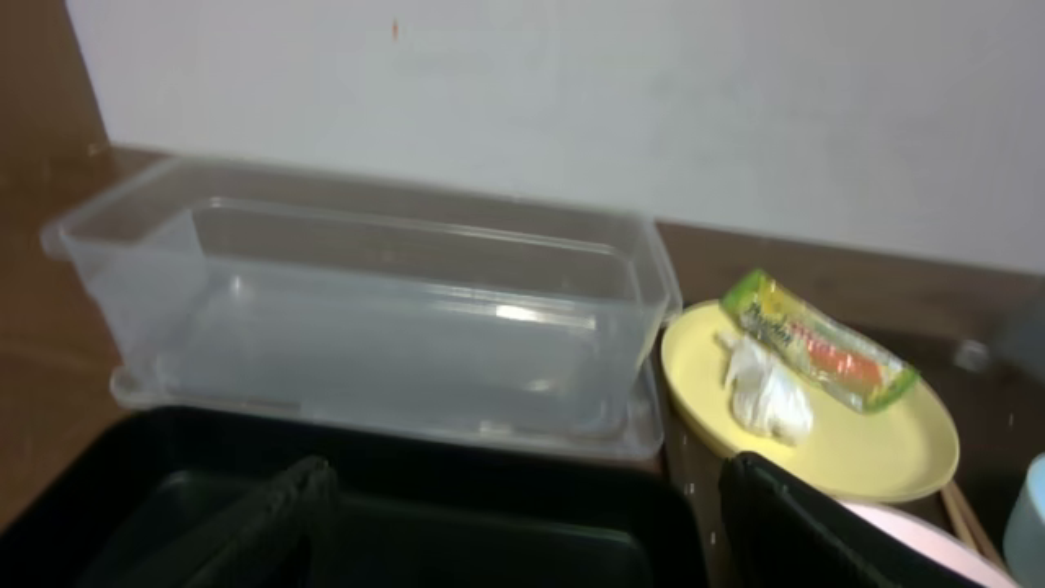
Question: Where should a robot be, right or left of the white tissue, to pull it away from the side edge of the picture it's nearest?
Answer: left

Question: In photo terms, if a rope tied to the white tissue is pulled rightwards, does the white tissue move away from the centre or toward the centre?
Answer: away from the centre

